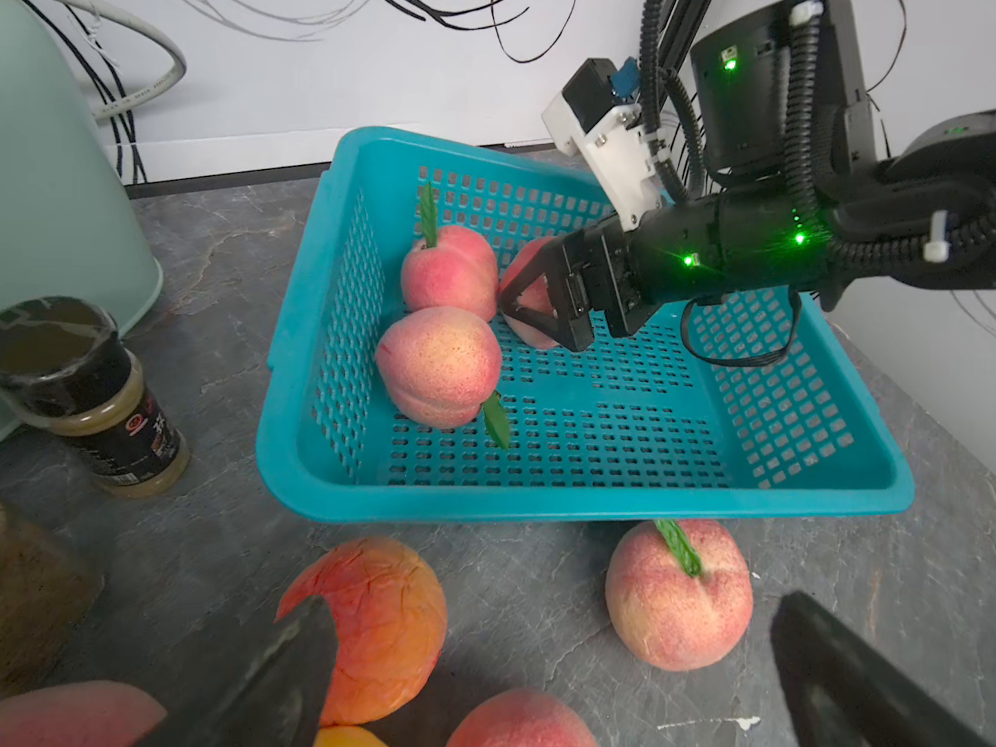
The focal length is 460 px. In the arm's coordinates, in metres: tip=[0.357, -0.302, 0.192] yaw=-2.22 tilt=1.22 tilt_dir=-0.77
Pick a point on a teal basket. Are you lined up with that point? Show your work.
Teal basket: at (574, 507)
Spot straight below the gripper: (436, 716)
Gap right in the image ≈ 0.036 m
Gap up in the image ≈ 0.061 m
Image right, in the arm's axes = (cos(yaw), sin(yaw)) = (cos(-2.22), sin(-2.22)) = (-0.605, -0.797)
Image up, in the arm's axes = (-sin(yaw), cos(yaw)) = (0.797, -0.605)
Move = gap right × image right + gap up × image up = 0.036 × (-0.605, -0.797) + 0.061 × (0.797, -0.605) = (0.027, -0.066) m
New position = tip + move = (0.357, -0.302) + (0.027, -0.066) = (0.384, -0.368) m
Distance to move = √(0.027² + (-0.066)²) = 0.071 m
Lined up (within 0.02 m)? 0.071 ≥ 0.02, so no
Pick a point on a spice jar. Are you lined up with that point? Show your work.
Spice jar: at (81, 392)
Spot straight below the gripper: (436, 716)
Gap right in the image ≈ -0.163 m
Gap up in the image ≈ 0.083 m
Image right, in the arm's axes = (cos(yaw), sin(yaw)) = (cos(-2.22), sin(-2.22)) = (-0.605, -0.797)
Image up, in the arm's axes = (-sin(yaw), cos(yaw)) = (0.797, -0.605)
Move = gap right × image right + gap up × image up = -0.163 × (-0.605, -0.797) + 0.083 × (0.797, -0.605) = (0.165, 0.080) m
New position = tip + move = (0.357, -0.302) + (0.165, 0.080) = (0.522, -0.222) m
Distance to move = √(0.165² + 0.080²) = 0.183 m
Lined up (within 0.02 m)? 0.183 ≥ 0.02, so no
